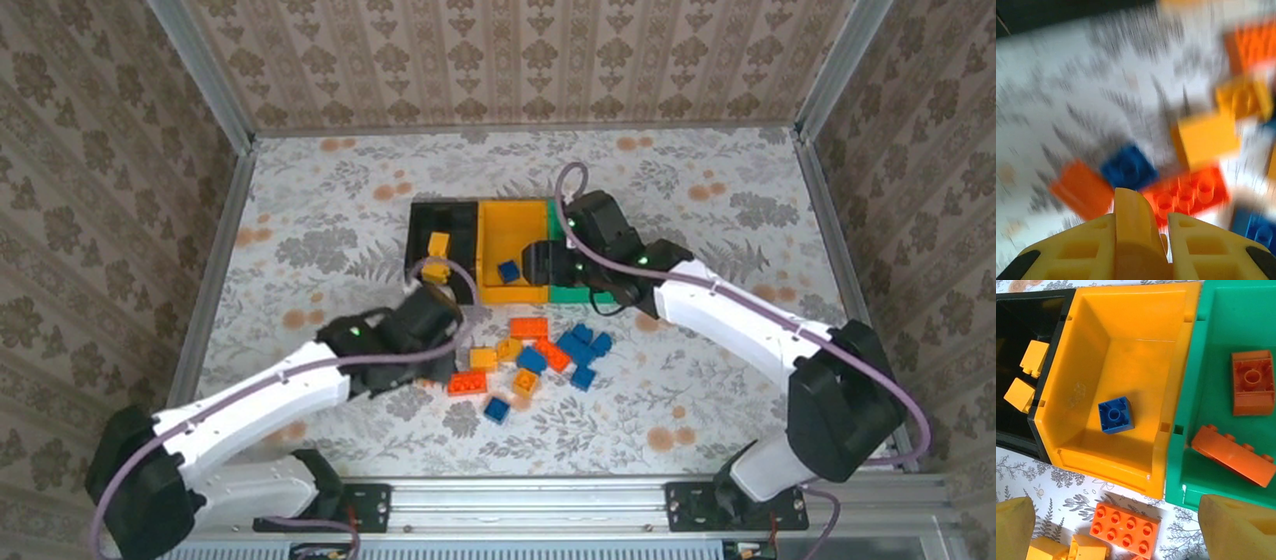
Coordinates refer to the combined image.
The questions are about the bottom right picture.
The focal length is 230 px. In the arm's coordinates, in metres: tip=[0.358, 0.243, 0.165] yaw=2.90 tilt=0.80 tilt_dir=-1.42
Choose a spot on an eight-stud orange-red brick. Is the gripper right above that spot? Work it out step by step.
Eight-stud orange-red brick: at (1127, 531)
Spot straight below the gripper: (1163, 496)
Error right in the picture ≈ -0.040 m
Error up in the picture ≈ -0.031 m
Picture right, in the arm's axes = (cos(yaw), sin(yaw)) = (cos(2.90), sin(2.90)) = (-0.971, 0.239)
Picture up, in the arm's axes = (-sin(yaw), cos(yaw)) = (-0.239, -0.971)
Move = error right × picture right + error up × picture up = -0.040 × (-0.971, 0.239) + (-0.031) × (-0.239, -0.971) = (0.046, 0.021) m
Goal = tip + move = (0.358, 0.243) + (0.046, 0.021) = (0.404, 0.264) m
Length of the move = √(0.046² + 0.021²) = 0.051 m
Lined up (within 0.02 m)? 0.051 ≥ 0.02, so no
